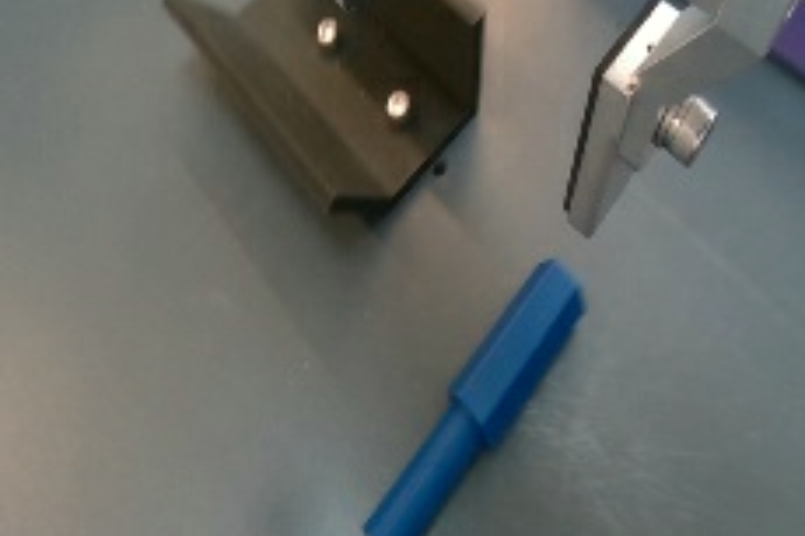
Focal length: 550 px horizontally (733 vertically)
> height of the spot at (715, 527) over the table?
about 0.0cm
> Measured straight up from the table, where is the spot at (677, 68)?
about 13.5cm
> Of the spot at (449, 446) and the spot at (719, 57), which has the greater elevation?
the spot at (719, 57)
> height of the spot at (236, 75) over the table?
about 3.9cm
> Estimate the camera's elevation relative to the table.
about 20.9cm
